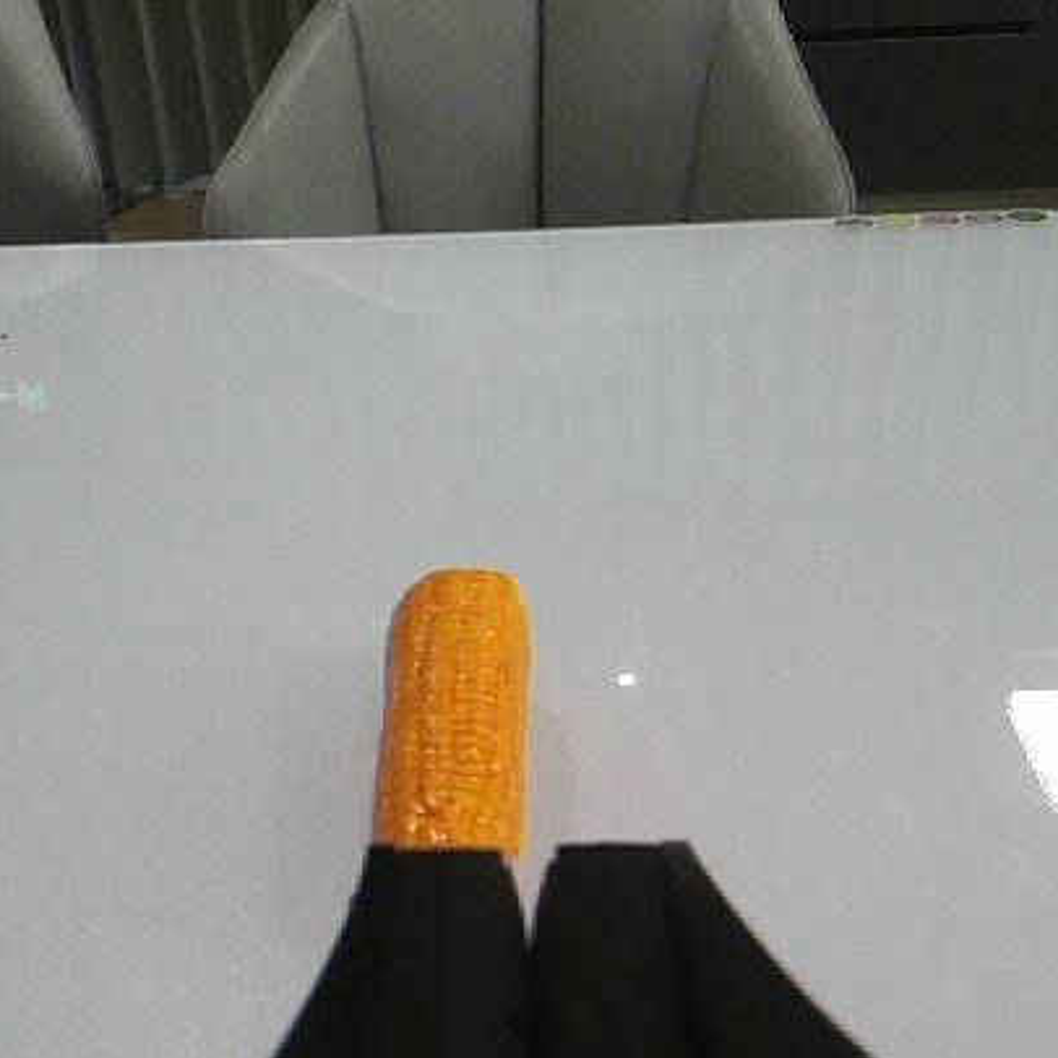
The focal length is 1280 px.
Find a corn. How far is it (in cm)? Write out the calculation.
Pixel: (457, 657)
Edge pixels: (387, 710), (522, 714)
Span in the image = sqrt((522 - 387)**2 + (714 - 710)**2) = 135 px
Physical span ~ 3.7 cm
Distance from the camera = focal length * physical span / span in the image = 1280 * 3.7 / 135 = 35.1 cm
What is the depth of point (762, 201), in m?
0.909
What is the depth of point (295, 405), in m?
0.625
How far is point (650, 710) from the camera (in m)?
0.406
